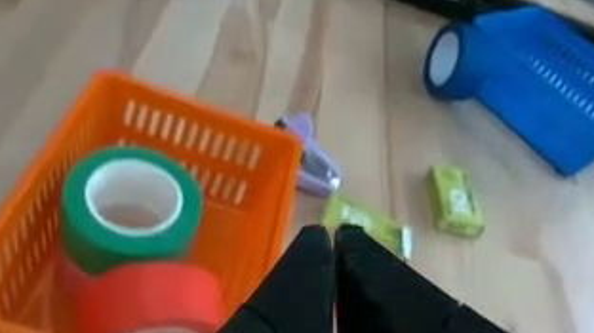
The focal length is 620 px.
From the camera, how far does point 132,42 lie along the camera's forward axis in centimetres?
42.8

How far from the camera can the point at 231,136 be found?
327 millimetres

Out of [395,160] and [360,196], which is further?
[395,160]

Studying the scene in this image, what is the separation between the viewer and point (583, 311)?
39.1cm

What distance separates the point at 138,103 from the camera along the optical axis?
0.321 metres

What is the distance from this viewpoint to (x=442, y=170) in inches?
16.64

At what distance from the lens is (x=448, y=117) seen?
0.496 meters

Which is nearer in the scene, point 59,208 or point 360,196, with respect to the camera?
point 59,208

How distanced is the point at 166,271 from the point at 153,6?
290 mm

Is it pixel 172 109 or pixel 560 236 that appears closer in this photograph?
pixel 172 109

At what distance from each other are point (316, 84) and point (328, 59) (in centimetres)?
4.0

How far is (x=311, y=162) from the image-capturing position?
385 millimetres

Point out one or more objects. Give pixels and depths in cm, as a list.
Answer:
- orange basket (16,252): 25.5 cm

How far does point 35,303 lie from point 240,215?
118mm

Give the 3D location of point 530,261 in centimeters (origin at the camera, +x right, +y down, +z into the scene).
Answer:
(15.2, 6.2, 40.8)

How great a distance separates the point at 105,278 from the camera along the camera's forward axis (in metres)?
0.235

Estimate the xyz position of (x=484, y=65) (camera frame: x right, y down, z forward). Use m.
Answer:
(0.150, -0.081, 0.498)

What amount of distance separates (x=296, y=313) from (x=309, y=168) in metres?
0.312
